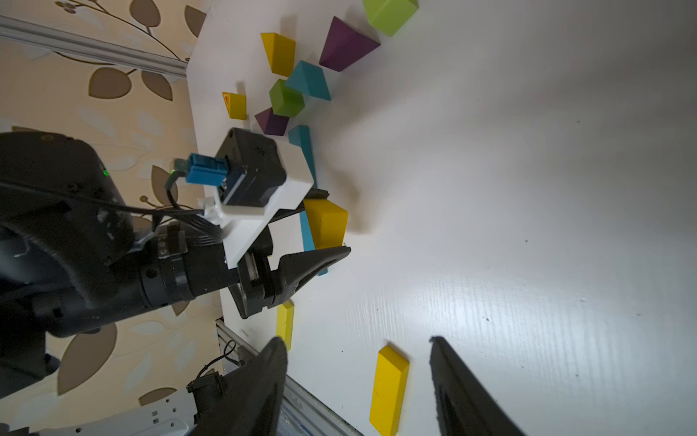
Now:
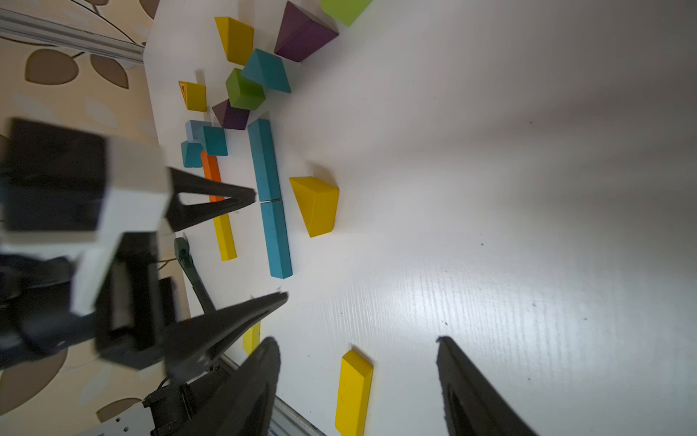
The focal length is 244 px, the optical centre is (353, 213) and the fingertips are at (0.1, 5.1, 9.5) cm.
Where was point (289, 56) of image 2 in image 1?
[332, 66]
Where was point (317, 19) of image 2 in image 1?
[360, 31]
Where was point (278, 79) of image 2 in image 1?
[319, 87]
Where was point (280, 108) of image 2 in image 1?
[319, 114]
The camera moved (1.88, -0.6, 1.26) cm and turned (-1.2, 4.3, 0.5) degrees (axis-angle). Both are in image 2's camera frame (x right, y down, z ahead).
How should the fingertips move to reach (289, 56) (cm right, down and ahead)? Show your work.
Same point in image 1: (332, 66)
Lens distortion: small
With the camera's turn undone = (332, 66) rotated by (1.2, -4.3, -0.5) degrees = (312, 58)
Disparity in x = 312 - 289 = 23 px
Pixels from centre = 312 - 353 = -41 px
Depth = (focal length * move right - pixels from centre * move ahead) / disparity = (244 * 1.88 - (-41) * 1.26) / 23 = (458.72 - (-51.66)) / 23 = 510.38 / 23 = 22.2 cm
Right of the camera ~ -5.9 cm
Down from the camera ~ -13.3 cm
From the fingertips = (right, down, depth) - fingertips = (-5.9, -13.3, 22.2) - (0.1, 5.1, 9.5) = (-6.0, -18.4, 12.7) cm
Between the fingers? no
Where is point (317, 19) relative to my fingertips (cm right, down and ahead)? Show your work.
Same point in image 1: (360, 31)
Lens distortion: small
With the camera's turn undone = (360, 31) rotated by (1.2, -4.3, -0.5) degrees = (340, 23)
Disparity in x = 340 - 317 = 23 px
Pixels from centre = 340 - 353 = -13 px
Depth = (focal length * move right - pixels from centre * move ahead) / disparity = (244 * 1.88 - (-13) * 1.26) / 23 = (458.72 - (-16.38)) / 23 = 475.1 / 23 = 20.7 cm
Right of the camera ~ -3.1 cm
Down from the camera ~ -15.4 cm
From the fingertips = (right, down, depth) - fingertips = (-3.1, -15.4, 20.7) - (0.1, 5.1, 9.5) = (-3.2, -20.5, 11.2) cm
Between the fingers? no
